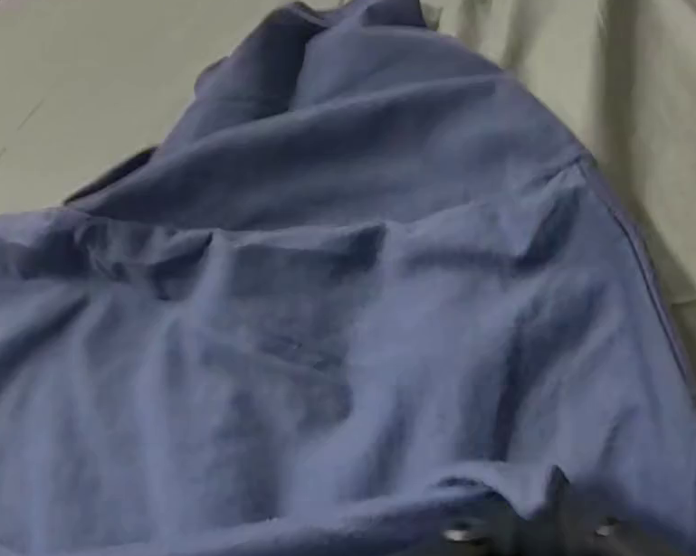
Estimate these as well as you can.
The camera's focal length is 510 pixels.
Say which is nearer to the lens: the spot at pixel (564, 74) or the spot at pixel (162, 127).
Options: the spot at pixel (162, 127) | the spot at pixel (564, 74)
the spot at pixel (564, 74)
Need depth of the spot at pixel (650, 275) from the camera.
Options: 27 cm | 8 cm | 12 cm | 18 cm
12 cm
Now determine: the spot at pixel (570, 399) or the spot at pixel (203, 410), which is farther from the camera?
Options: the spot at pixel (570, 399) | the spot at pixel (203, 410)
the spot at pixel (203, 410)
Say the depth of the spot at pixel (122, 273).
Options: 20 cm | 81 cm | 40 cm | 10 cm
20 cm
